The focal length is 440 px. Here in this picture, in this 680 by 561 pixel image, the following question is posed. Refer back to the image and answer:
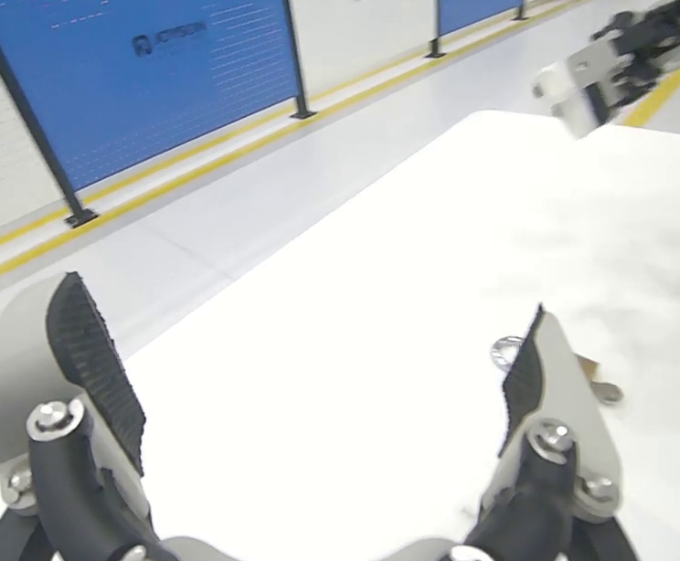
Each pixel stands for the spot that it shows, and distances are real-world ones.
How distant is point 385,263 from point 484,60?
339.5 centimetres

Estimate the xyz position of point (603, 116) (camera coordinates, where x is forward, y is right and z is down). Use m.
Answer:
(0.329, 0.196, -0.122)

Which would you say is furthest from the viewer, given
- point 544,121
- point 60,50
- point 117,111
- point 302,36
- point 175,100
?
point 302,36

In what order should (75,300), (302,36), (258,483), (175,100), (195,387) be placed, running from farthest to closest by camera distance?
1. (302,36)
2. (175,100)
3. (195,387)
4. (258,483)
5. (75,300)

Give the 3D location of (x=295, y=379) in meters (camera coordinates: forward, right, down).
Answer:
(0.363, -0.037, 0.083)

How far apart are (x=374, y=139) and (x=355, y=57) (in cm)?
85.9

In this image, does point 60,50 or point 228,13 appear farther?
point 228,13

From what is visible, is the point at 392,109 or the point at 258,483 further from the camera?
the point at 392,109

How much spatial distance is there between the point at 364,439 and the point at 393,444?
0.069 ft

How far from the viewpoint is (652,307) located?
384 mm

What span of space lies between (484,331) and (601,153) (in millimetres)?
390

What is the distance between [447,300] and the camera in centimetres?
41.9

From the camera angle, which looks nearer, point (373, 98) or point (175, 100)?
point (175, 100)

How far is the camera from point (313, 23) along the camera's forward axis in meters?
2.52

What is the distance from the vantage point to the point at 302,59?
256.3 cm

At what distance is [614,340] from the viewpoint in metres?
0.36

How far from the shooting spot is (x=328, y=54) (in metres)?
2.70

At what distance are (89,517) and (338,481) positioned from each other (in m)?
0.25

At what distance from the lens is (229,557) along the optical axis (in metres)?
0.06

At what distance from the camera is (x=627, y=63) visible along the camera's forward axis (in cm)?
29.1

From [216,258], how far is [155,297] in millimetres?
273

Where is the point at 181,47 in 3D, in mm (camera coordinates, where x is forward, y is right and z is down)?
(2029, -750, -1103)

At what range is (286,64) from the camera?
2498 millimetres
